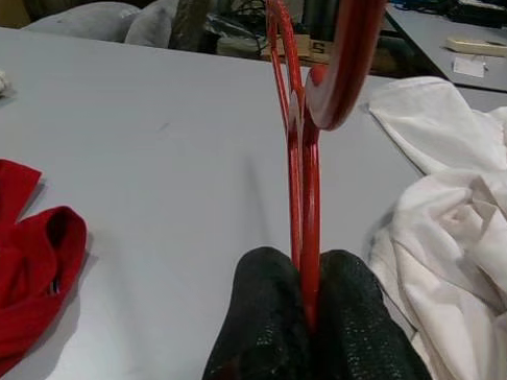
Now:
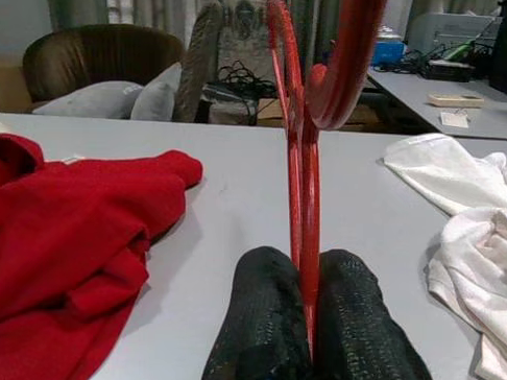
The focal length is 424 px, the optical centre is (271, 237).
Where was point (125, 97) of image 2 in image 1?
[121, 21]
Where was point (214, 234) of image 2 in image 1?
[128, 175]
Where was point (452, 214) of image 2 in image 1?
[426, 174]
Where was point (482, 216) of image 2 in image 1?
[458, 180]
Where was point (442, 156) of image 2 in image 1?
[436, 104]
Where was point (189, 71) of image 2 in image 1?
out of view
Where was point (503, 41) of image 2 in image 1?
out of view
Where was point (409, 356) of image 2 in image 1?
on the gripper
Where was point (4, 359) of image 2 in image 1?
out of view
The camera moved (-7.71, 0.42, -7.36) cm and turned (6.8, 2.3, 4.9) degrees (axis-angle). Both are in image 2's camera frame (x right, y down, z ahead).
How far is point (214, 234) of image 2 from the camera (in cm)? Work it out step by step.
In image 1: (128, 175)
Lens distortion: small
With the camera's turn undone = (128, 175) rotated by (-6.8, -2.3, -4.9) degrees = (107, 238)
Shift in x = 107 - 214 = -107 px
Pixels from centre = 107 - 271 = -164 px
Depth = (focal length × move right - pixels from centre × move ahead) / shift = (424 × (-7.71) - (-164) × (-7.36)) / (-107) = (-3269.04 - 1207.04) / (-107) = -4476.08 / (-107) = 41.8 cm
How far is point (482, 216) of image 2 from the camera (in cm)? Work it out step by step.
In image 1: (458, 180)
Lens distortion: small
With the camera's turn undone = (458, 180) rotated by (-6.8, -2.3, -4.9) degrees = (433, 217)
Shift in x = 433 - 482 = -49 px
Pixels from centre = 433 - 271 = 162 px
Depth = (focal length × move right - pixels from centre × move ahead) / shift = (424 × (-7.71) - 162 × (-7.36)) / (-49) = (-3269.04 - (-1192.32)) / (-49) = -2076.72 / (-49) = 42.4 cm
